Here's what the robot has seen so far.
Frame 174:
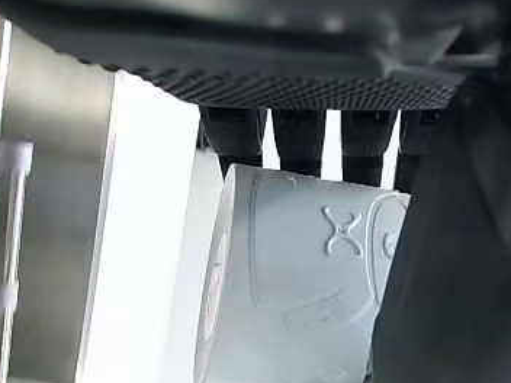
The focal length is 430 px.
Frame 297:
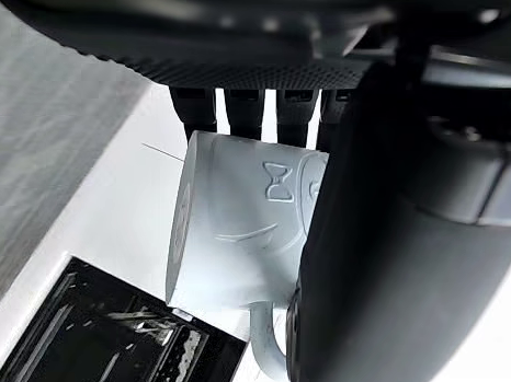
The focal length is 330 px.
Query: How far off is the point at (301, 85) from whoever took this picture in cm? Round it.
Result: about 8cm
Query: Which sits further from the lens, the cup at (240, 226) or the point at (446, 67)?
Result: the cup at (240, 226)
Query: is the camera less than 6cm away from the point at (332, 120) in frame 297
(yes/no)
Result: no
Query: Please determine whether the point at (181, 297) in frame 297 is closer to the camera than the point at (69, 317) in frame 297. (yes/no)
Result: yes
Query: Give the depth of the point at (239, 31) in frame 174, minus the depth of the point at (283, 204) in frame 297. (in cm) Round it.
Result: -6cm
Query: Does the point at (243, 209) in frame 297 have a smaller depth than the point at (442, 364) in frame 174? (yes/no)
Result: no
